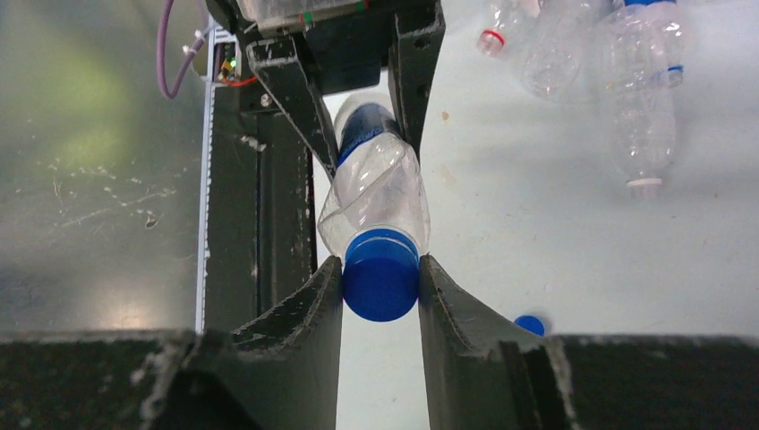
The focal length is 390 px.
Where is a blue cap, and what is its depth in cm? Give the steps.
Pixel: (380, 273)
Edges: (380, 228), (380, 321)
Size in the image = 321 - 228 = 93 px
Physical size ≈ 3.4 cm
Distance from the camera = focal length × physical size / size in the image = 390 × 3.4 / 93 = 14.3 cm
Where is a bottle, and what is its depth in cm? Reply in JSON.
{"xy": [636, 93], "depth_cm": 42.3}
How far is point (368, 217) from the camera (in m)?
0.188
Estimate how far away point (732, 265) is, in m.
0.408
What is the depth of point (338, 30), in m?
0.170
